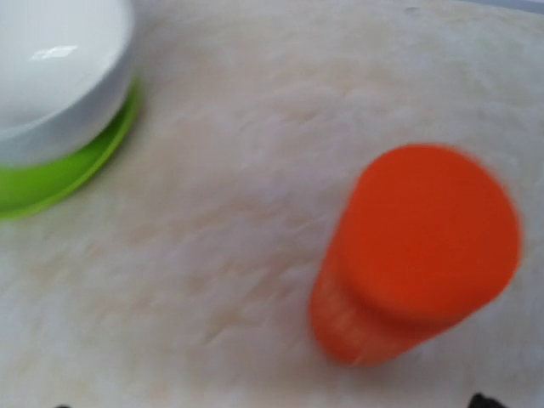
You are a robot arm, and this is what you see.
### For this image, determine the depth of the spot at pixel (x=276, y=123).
Estimated at 26.1 cm.

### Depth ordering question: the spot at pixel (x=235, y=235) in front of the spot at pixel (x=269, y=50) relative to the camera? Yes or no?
yes

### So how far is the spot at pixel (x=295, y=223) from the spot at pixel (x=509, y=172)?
14.0 cm or so.

